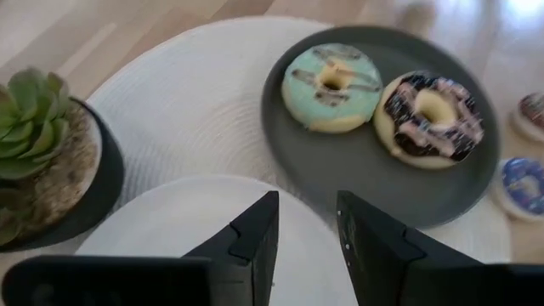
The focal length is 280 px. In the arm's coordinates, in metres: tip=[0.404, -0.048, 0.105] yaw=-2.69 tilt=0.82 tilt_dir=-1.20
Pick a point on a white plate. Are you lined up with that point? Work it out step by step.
White plate: at (170, 229)
Where the gripper would land if lowered vertically: (277, 245)
Gap right in the image ≈ -0.077 m
Gap up in the image ≈ 0.011 m
Image right, in the arm's axes = (cos(yaw), sin(yaw)) = (cos(-2.69), sin(-2.69)) = (-0.900, -0.436)
Image up, in the arm's axes = (-sin(yaw), cos(yaw)) = (0.436, -0.900)
Move = gap right × image right + gap up × image up = -0.077 × (-0.900, -0.436) + 0.011 × (0.436, -0.900) = (0.074, 0.024) m
New position = tip + move = (0.404, -0.048) + (0.074, 0.024) = (0.478, -0.024) m
Distance to move = √(0.074² + 0.024²) = 0.078 m
Lined up (within 0.02 m)? 0.078 ≥ 0.02, so no
